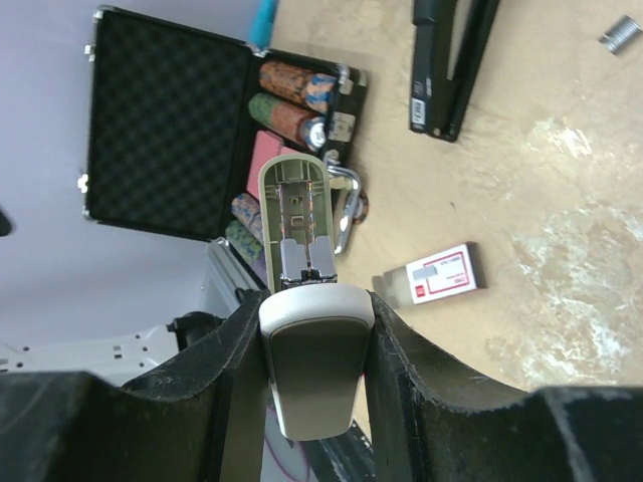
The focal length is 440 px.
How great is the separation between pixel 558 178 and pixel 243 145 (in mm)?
450

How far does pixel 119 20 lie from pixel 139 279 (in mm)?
441

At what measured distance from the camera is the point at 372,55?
458 millimetres

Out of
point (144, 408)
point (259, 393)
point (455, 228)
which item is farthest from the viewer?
point (455, 228)

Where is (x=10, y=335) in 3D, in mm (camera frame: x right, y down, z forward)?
(-535, 163, 741)

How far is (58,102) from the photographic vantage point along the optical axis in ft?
2.005

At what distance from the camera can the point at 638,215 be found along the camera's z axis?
0.846ft

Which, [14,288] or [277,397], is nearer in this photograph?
[277,397]

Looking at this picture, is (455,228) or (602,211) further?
(455,228)

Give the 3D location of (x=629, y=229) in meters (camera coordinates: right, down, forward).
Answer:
(0.187, -0.007, 0.262)

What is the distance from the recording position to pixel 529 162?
315mm

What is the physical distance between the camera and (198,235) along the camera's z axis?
693 millimetres

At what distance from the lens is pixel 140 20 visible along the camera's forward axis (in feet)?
1.852

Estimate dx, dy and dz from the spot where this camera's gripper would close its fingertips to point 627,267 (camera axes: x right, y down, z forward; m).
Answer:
(0.188, -0.012, 0.114)

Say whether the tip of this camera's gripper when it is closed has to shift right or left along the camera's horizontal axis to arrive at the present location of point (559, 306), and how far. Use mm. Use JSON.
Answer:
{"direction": "right", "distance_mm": 165}

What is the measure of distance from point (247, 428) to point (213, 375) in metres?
0.025

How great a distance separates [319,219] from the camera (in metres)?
0.177

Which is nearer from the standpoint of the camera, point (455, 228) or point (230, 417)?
point (230, 417)

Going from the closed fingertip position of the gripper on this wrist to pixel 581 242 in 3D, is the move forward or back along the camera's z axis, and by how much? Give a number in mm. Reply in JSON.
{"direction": "forward", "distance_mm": 137}

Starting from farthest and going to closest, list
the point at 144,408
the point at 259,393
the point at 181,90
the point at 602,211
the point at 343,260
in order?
the point at 181,90
the point at 343,260
the point at 602,211
the point at 259,393
the point at 144,408

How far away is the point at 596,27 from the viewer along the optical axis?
0.913 feet

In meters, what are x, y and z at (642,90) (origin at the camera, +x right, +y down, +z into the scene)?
(0.190, -0.089, 0.257)

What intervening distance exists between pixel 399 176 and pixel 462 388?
370 millimetres

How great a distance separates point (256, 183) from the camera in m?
0.619

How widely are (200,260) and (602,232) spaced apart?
0.712 meters

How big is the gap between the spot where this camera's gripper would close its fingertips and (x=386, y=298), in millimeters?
297

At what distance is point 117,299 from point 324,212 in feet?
2.441
